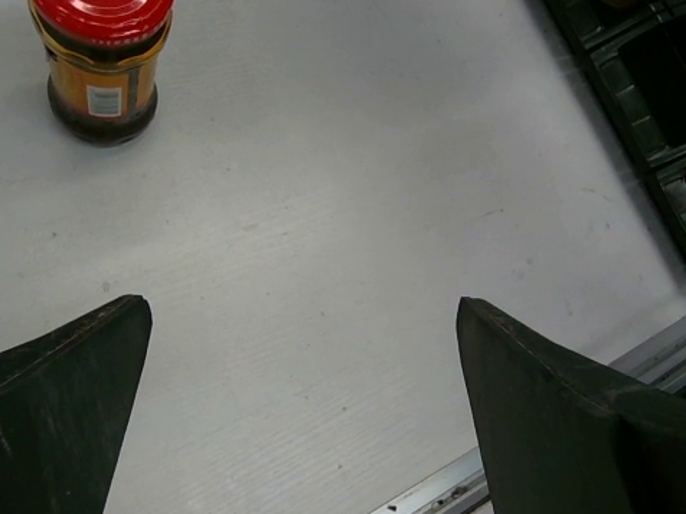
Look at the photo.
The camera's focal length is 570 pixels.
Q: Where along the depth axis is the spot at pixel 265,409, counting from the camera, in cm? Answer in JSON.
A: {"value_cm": 36.8}
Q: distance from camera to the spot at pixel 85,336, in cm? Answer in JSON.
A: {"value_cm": 10.9}
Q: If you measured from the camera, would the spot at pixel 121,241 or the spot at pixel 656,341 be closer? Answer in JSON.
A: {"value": "spot at pixel 121,241"}
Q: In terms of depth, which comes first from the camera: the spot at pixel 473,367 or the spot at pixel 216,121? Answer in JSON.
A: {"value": "spot at pixel 473,367"}
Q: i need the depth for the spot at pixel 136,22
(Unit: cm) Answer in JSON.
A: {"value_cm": 25.2}
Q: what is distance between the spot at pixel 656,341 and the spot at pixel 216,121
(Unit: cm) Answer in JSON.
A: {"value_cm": 42.0}
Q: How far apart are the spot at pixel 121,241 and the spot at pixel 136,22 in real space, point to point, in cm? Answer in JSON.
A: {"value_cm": 15.0}
